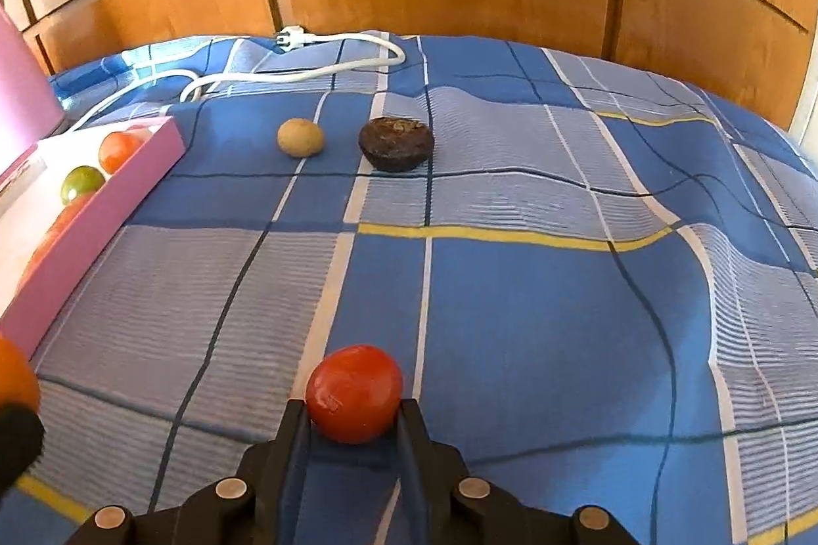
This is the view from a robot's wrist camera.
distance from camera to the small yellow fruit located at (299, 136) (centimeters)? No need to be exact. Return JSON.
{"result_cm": 23}
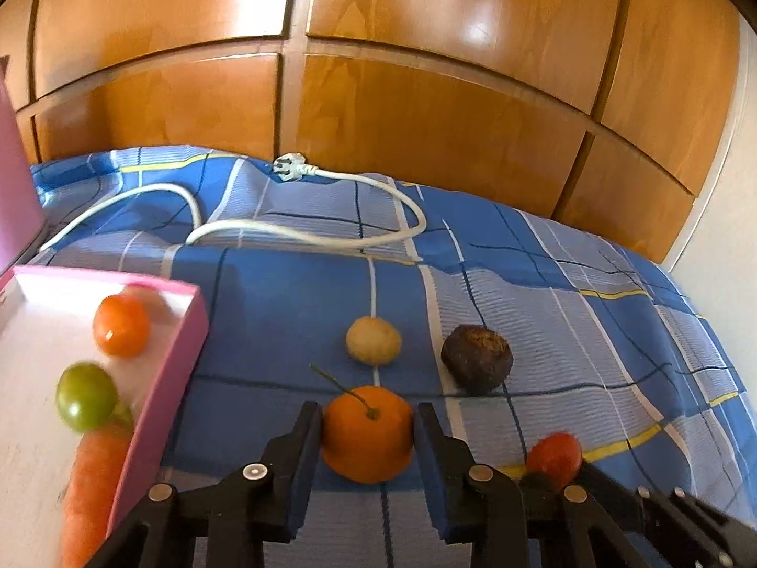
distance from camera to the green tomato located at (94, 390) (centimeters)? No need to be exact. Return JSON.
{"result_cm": 10}
